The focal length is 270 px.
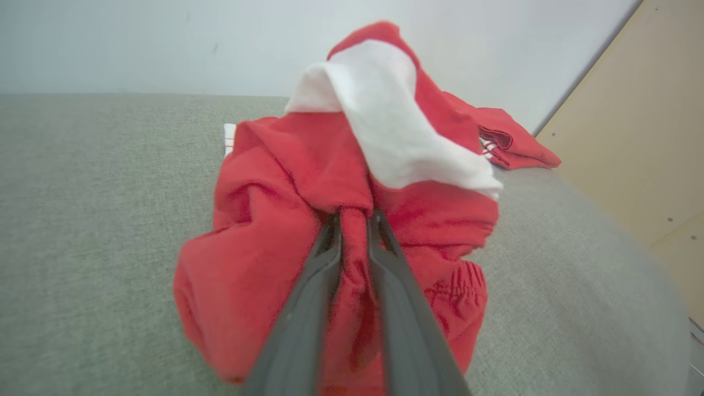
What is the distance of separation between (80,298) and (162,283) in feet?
0.102

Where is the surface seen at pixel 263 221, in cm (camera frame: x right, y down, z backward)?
(-3.0, 0.4, -9.3)

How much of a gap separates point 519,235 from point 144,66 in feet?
1.688

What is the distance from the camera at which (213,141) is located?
0.692 ft

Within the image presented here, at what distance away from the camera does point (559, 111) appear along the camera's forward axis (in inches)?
39.56

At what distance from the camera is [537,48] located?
73.7 cm

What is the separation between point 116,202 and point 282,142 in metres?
0.112

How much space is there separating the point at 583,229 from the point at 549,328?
23.0cm

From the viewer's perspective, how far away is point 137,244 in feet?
0.439

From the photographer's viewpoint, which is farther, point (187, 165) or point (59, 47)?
point (59, 47)

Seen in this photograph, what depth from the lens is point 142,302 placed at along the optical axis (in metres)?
0.117

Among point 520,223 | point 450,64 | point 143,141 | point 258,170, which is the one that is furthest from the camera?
point 450,64

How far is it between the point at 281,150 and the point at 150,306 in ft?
0.302

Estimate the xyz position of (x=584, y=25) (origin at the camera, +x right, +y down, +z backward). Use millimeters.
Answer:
(714, -565, -760)

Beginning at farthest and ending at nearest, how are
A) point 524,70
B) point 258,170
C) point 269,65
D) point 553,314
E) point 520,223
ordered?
point 524,70 → point 269,65 → point 520,223 → point 553,314 → point 258,170

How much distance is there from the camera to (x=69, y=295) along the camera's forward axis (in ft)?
0.357

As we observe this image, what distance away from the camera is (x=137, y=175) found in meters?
0.163

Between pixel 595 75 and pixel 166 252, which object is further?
pixel 595 75

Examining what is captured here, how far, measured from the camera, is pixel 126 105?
0.215 m

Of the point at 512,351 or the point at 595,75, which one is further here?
the point at 595,75

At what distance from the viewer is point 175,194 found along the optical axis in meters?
0.162

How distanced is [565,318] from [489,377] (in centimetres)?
11.9

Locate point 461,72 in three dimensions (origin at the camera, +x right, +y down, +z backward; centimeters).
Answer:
(28.1, -35.1, -66.3)
